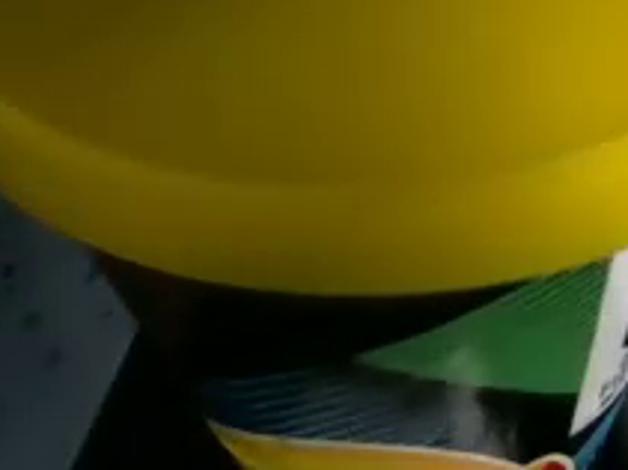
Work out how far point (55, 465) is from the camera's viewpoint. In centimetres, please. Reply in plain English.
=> 32.5 cm, roughly.
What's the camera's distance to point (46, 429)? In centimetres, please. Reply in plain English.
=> 33.4 cm.
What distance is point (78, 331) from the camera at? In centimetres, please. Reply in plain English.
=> Estimated at 34.6 cm.
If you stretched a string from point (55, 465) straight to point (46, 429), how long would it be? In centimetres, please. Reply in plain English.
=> Somewhere around 1.5 cm.
